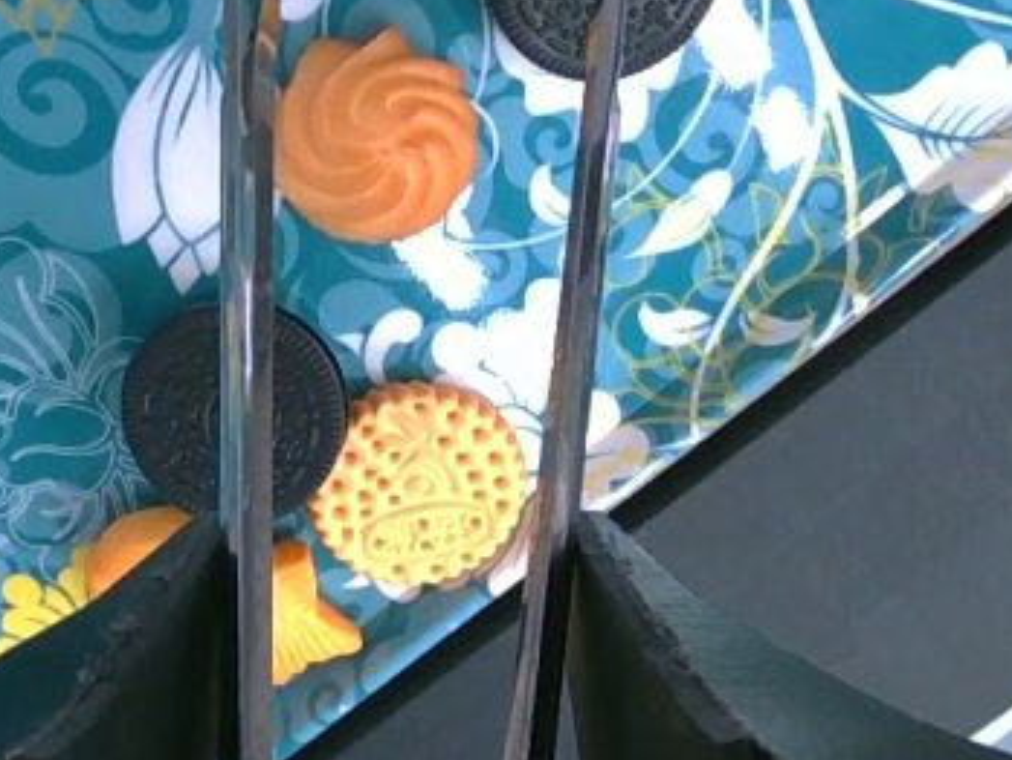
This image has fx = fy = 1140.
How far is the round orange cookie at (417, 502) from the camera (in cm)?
26.1
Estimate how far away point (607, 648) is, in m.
0.115
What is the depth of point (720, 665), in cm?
9.2
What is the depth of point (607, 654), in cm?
11.5
